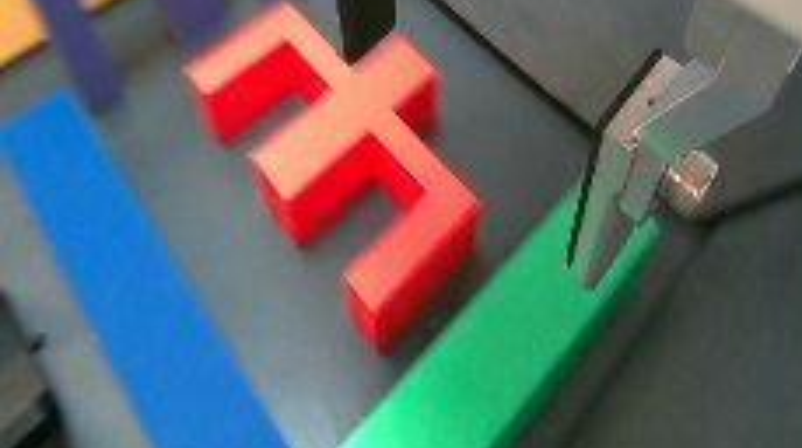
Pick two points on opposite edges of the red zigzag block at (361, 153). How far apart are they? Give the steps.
Actual size ≈ 16.1 cm
Endpoints: (260, 17), (450, 273)
Apparent size = √((450 - 260)² + (273 - 17)²) = 319 px
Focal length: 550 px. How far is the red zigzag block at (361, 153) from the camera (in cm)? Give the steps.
Depth = focal length × actual size / apparent size = 550 × 16.1 / 319 = 27.8 cm
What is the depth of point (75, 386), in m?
0.250
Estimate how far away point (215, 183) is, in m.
0.303
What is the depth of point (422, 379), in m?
0.217
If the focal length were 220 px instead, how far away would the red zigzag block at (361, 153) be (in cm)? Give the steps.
Depth = focal length × actual size / apparent size = 220 × 16.1 / 319 = 11.1 cm
